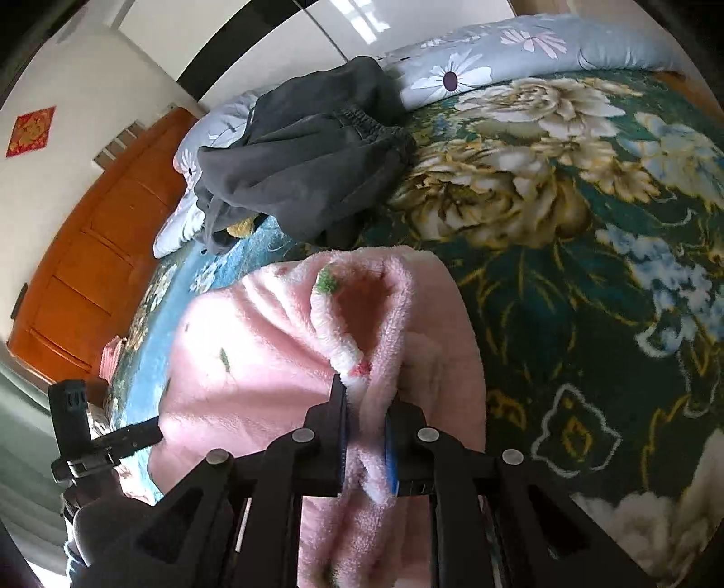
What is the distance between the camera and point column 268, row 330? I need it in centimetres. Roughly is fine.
Approximately 17 cm
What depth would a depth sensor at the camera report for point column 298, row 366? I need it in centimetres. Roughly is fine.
Approximately 15 cm
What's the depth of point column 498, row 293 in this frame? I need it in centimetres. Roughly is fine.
Approximately 17 cm
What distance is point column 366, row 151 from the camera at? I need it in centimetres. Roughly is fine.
Approximately 27 cm
